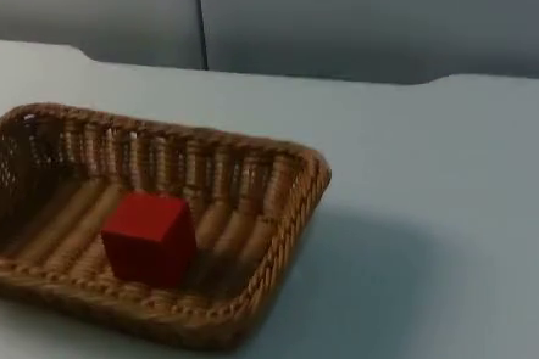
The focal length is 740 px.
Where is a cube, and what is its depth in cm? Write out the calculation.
Location: (148, 234)
Endpoints: (140, 283), (157, 194)
Span in the image = √((157 - 140)² + (283 - 194)²) = 91 px
Real span ≈ 6.8 cm
Depth = focal length · real span / span in the image = 740 · 6.8 / 91 = 55.3 cm
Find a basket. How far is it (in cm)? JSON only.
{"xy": [85, 293], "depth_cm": 48.9}
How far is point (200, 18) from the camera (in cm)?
83.6
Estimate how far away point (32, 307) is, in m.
0.573
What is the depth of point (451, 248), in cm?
57.4
